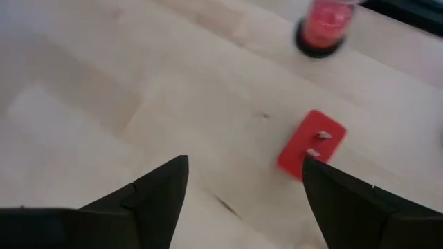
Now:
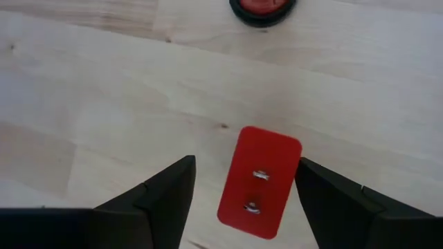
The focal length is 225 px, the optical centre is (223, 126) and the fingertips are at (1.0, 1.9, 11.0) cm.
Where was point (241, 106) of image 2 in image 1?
[281, 105]
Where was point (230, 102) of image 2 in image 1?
[275, 100]
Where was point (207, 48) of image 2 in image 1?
[269, 59]
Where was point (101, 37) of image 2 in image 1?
[191, 28]
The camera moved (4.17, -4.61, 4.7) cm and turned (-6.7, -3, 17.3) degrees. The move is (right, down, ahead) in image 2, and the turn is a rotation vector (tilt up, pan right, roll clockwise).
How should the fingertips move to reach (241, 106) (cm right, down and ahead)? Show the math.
In image 1: (281, 105)
Lens distortion: small
Corrected for the turn = (281, 105) rotated by (6.7, 3, -17.3) degrees = (282, 59)
Shift in y = 59 − 106 = -47 px
Pixels from centre = 59 − 126 = -67 px
Depth = (focal length × move down − pixels from centre × move ahead) / shift = (225 × (-4.61) − (-67) × 4.7) / (-47) = (-1037.25 − (-314.9)) / (-47) = -722.35 / (-47) = 15.4 cm
Right of the camera = (x − centre x) × depth / focal length = (241 − 223) × 15.4 / 225 = 1.2 cm
Down from the camera = (y − centre y) × depth / focal length = (106 − 126) × 15.4 / 225 = -1.4 cm
Offset = (right, down, depth) − fingertips = (1.2, -1.4, 15.4) − (1.0, 1.9, 11.0) = (0.2, -3.3, 4.4) cm
Is that point where the fingertips would close? no
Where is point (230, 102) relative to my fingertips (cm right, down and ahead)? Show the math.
In image 1: (275, 100)
Lens distortion: small
Corrected for the turn = (275, 100) rotated by (6.7, 3, -17.3) degrees = (274, 56)
Shift in y = 56 − 102 = -46 px
Pixels from centre = 56 − 126 = -70 px
Depth = (focal length × move down − pixels from centre × move ahead) / shift = (225 × (-4.61) − (-70) × 4.7) / (-46) = (-1037.25 − (-329)) / (-46) = -708.25 / (-46) = 15.4 cm
Right of the camera = (x − centre x) × depth / focal length = (230 − 223) × 15.4 / 225 = 0.5 cm
Down from the camera = (y − centre y) × depth / focal length = (102 − 126) × 15.4 / 225 = -1.6 cm
Offset = (right, down, depth) − fingertips = (0.5, -1.6, 15.4) − (1.0, 1.9, 11.0) = (-0.5, -3.5, 4.4) cm
Is that point where the fingertips would close? no
